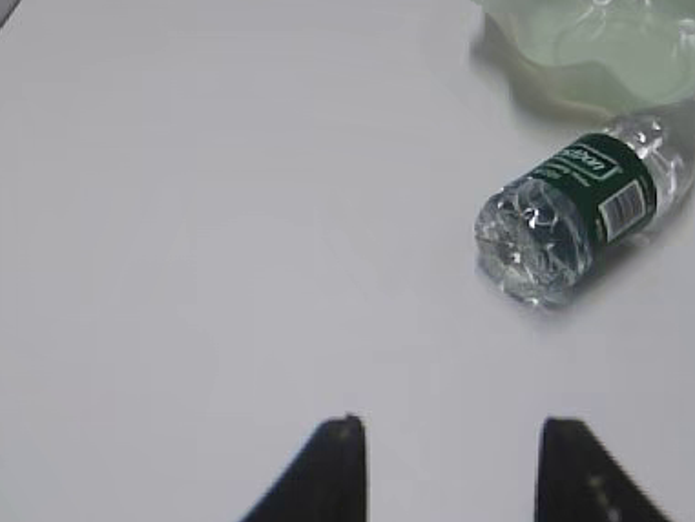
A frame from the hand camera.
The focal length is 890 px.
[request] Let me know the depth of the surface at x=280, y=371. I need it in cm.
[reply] Approximately 43.2 cm
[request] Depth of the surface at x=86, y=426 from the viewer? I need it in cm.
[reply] Approximately 41.5 cm
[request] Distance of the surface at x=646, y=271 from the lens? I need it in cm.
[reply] Approximately 47.2 cm
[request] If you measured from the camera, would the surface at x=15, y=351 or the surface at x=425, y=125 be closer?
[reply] The surface at x=15, y=351
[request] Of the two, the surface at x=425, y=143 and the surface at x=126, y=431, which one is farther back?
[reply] The surface at x=425, y=143
